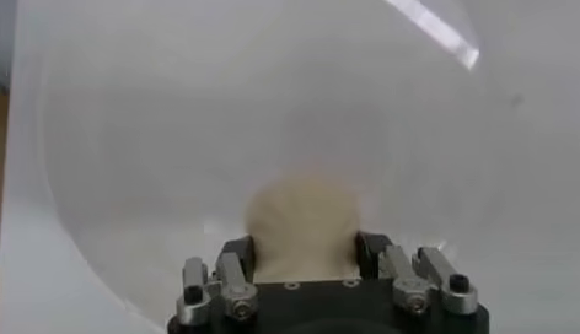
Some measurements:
less depth (pixel (500, 213) vs pixel (118, 39)) - Pixel (118, 39).
less depth (pixel (65, 42) vs pixel (506, 59)) - Pixel (65, 42).
Distance (pixel (500, 213), pixel (199, 161)) - 24.1 centimeters.
depth reading for pixel (568, 84) - 33.6 centimeters.
pixel (199, 161) observed depth - 29.4 centimeters.
distance between pixel (118, 39) and pixel (65, 42) - 3.3 centimeters.
